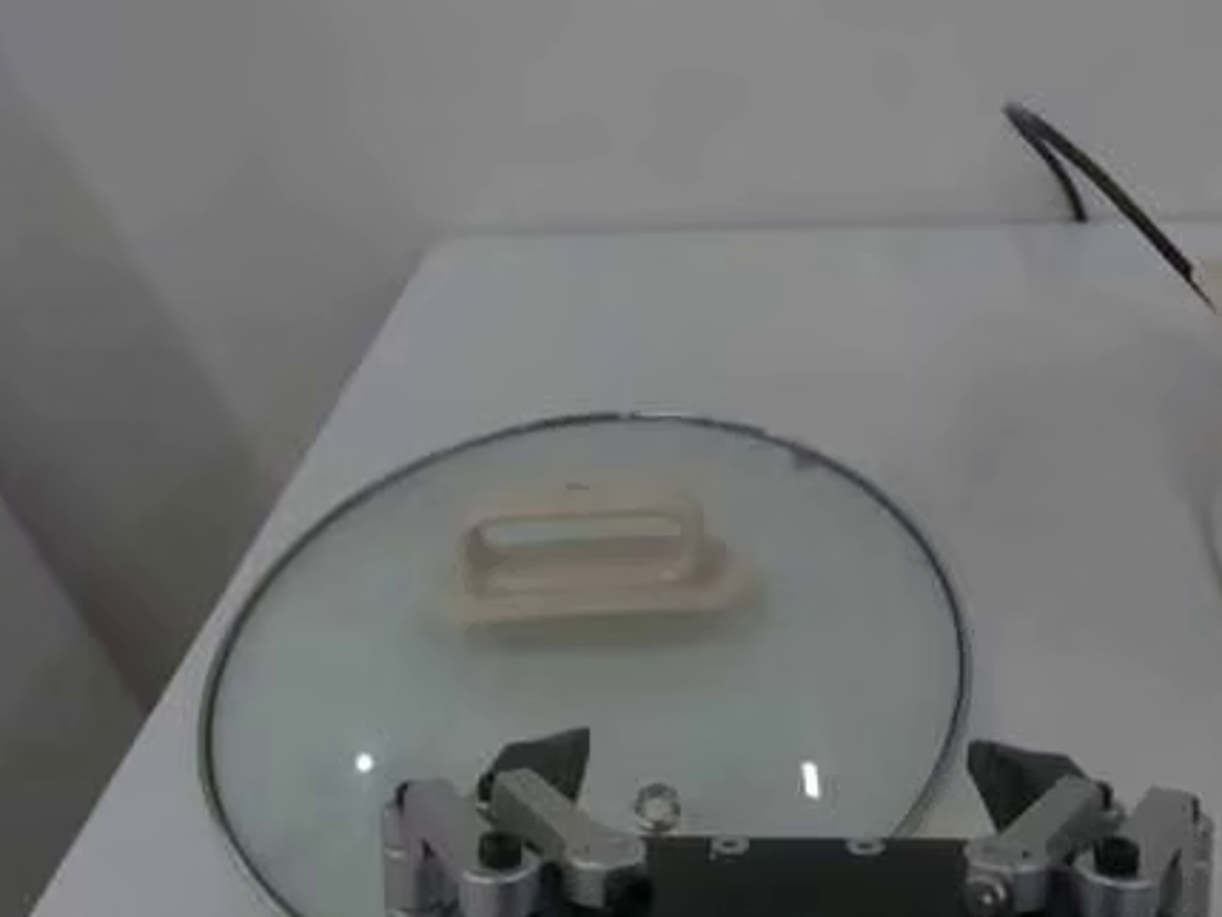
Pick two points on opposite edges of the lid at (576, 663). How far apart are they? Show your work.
Real size ≈ 27.9 cm
Opposite edges: (203, 759), (942, 570)
Size in pixels = sqrt((942 - 203)^2 + (759 - 570)^2) = 763 px
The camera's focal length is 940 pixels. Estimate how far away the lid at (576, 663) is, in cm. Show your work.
Distance = focal length * real size / size in pixels = 940 * 27.9 / 763 = 34.4 cm
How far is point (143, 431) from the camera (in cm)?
73.0
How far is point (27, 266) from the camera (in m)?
0.64
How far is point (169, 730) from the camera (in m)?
0.33
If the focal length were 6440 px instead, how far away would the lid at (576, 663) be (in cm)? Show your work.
Distance = focal length * real size / size in pixels = 6440 * 27.9 / 763 = 235.5 cm
